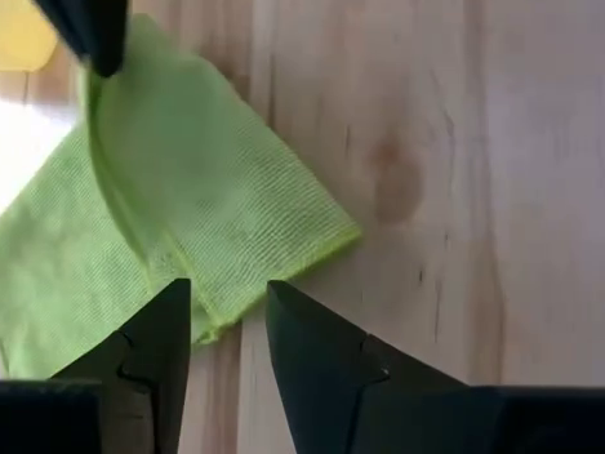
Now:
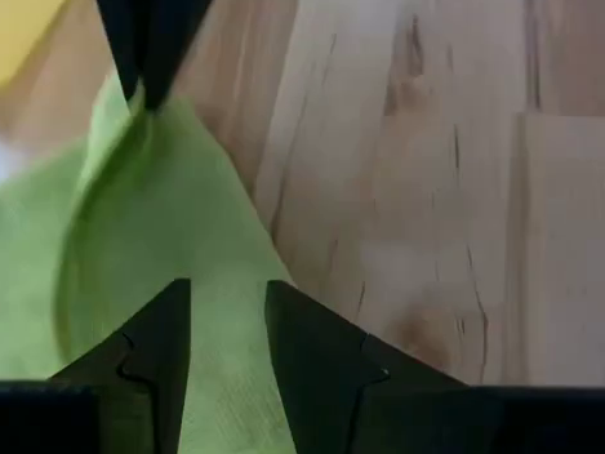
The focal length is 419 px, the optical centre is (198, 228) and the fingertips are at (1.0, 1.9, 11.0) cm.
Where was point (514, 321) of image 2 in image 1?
[474, 123]
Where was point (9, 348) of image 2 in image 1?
[105, 252]
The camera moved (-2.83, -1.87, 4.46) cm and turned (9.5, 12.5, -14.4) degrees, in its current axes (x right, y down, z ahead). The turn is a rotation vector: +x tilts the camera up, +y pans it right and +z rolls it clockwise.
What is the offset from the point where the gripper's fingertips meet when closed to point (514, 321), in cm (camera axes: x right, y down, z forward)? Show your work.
Match in image 1: (474, 123)
Lens distortion: small
Without the rotation = (474, 123) rotated by (-9.5, -12.5, 14.4) degrees = (362, 253)
Parallax in x = 362 − 514 = -152 px
Pixels from centre = 362 − 198 = 164 px
Depth = (focal length × move right − pixels from centre × move ahead) ÷ parallax = (419 × (-2.83) − 164 × 4.46) ÷ (-152) = (-1185.77 − 731.44) ÷ (-152) = -1917.21 ÷ (-152) = 12.6 cm
Right of the camera = (x − centre x) × depth ÷ focal length = (514 − 198) × 12.6 ÷ 419 = 9.5 cm
Down from the camera = (y − centre y) × depth ÷ focal length = (321 − 228) × 12.6 ÷ 419 = 2.8 cm
Offset = (right, down, depth) − fingertips = (9.5, 2.8, 12.6) − (1.0, 1.9, 11.0) = (8.5, 0.9, 1.6) cm
Between the fingers? no
